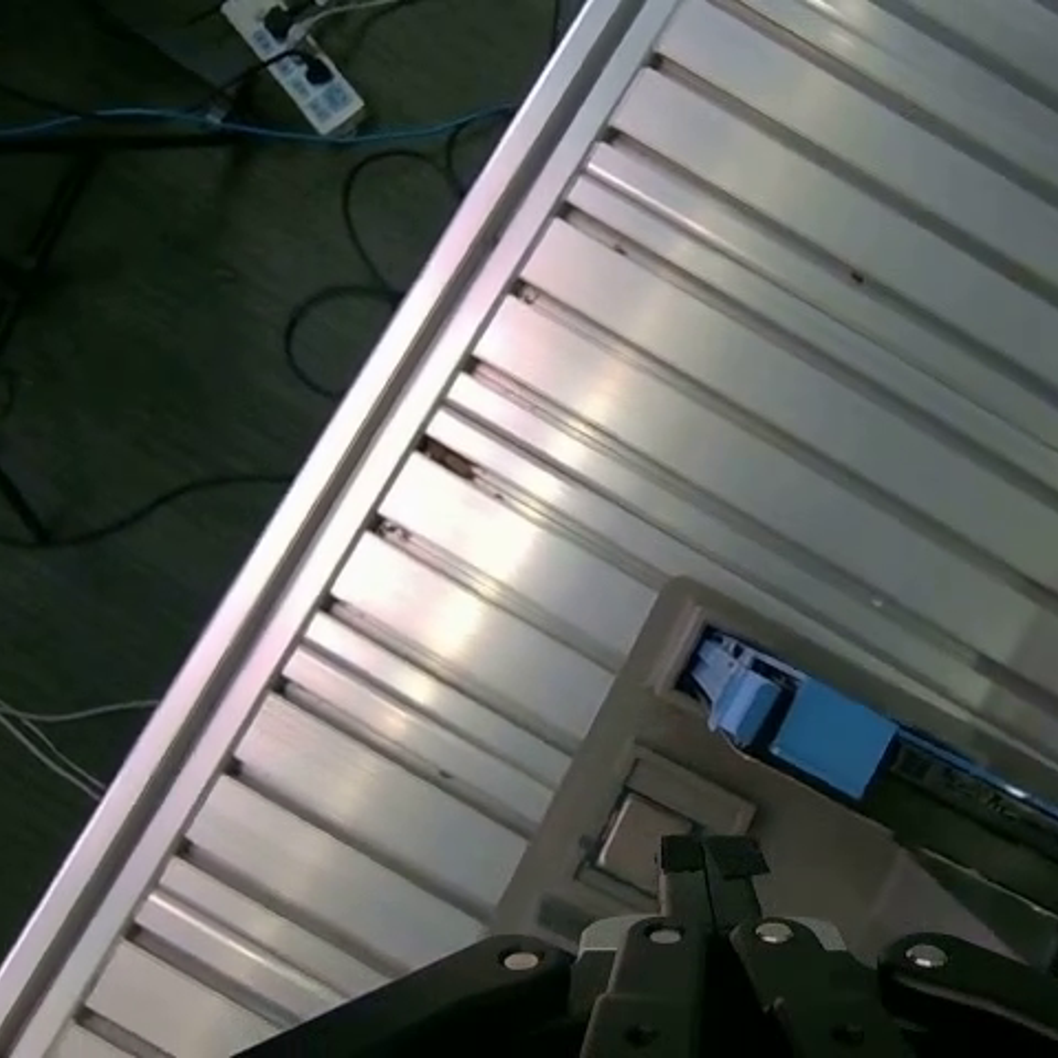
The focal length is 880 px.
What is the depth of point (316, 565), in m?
0.374
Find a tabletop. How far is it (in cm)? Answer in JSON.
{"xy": [940, 331], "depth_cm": 39.0}
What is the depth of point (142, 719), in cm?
117.0
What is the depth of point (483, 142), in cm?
122.2
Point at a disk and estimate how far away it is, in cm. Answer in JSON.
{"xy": [829, 735], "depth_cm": 21.9}
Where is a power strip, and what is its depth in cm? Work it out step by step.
Pixel: (300, 80)
Edge pixels: (273, 78), (316, 44)
Size in the image = √((316 − 273)² + (78 − 44)²) = 55 px
True size ≈ 7.6 cm
Depth = focal length × true size ÷ size in the image = 880 × 7.6 ÷ 55 = 121.6 cm
